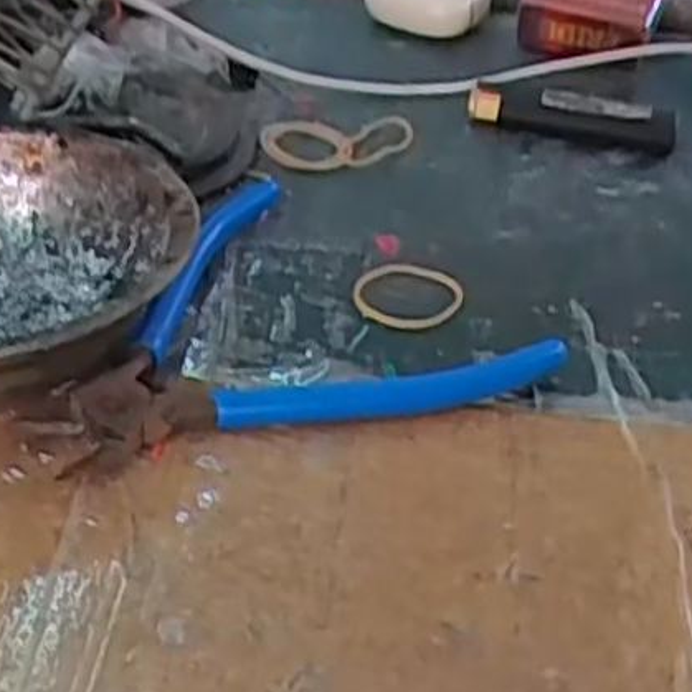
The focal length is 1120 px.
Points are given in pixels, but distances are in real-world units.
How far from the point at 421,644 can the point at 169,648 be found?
0.185ft

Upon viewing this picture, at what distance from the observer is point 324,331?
1.125 ft

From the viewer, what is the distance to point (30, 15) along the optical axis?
0.485 m

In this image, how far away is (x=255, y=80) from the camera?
0.466m

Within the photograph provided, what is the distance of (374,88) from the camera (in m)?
0.467

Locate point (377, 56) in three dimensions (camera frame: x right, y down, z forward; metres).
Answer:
(0.013, -0.125, 0.490)

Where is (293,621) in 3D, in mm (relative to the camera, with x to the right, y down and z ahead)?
(-12, 63, 254)

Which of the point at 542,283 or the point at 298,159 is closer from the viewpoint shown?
the point at 542,283

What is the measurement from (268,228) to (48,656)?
0.184 meters

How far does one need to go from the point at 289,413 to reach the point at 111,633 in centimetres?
8.2

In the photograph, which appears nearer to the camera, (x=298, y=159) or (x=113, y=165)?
(x=113, y=165)

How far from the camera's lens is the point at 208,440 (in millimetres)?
298

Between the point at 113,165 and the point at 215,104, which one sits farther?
the point at 215,104

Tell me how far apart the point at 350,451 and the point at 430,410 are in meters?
0.028

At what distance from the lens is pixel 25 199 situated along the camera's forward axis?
0.360 meters

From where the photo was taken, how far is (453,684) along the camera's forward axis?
242mm

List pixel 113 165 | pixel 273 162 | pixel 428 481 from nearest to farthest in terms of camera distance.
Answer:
pixel 428 481 → pixel 113 165 → pixel 273 162

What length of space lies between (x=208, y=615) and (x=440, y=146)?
9.59 inches

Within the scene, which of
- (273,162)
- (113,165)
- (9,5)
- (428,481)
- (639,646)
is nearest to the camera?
(639,646)

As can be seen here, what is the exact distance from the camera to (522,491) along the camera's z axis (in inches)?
11.49

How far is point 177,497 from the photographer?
28.2 cm

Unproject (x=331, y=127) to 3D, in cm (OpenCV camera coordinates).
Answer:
(-0.6, -8.5, 44.0)

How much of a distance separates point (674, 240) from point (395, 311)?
0.112m
